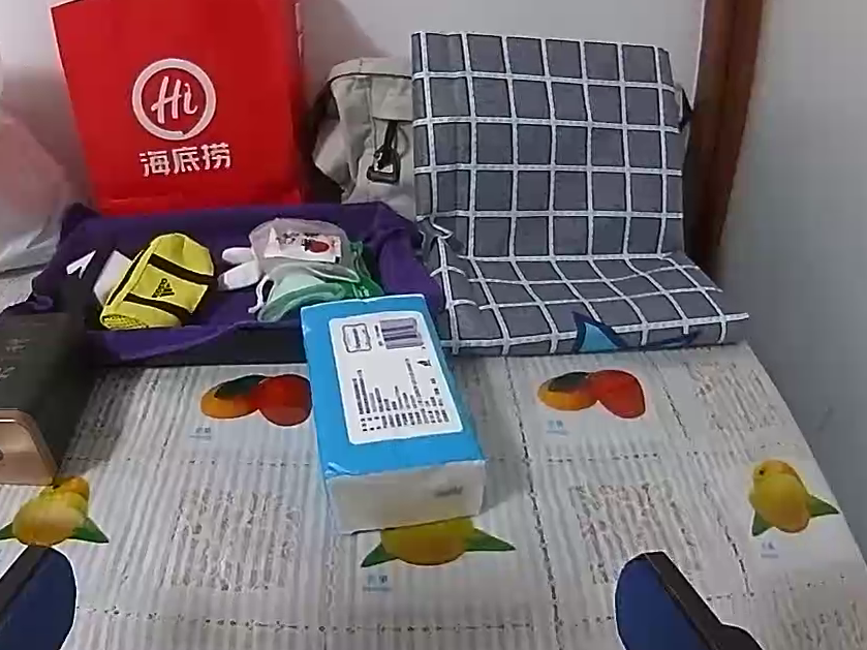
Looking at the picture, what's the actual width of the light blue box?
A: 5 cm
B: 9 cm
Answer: B
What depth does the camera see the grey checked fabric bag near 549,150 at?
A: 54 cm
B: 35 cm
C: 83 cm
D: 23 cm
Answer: A
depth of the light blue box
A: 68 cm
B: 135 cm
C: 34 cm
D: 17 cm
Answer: C
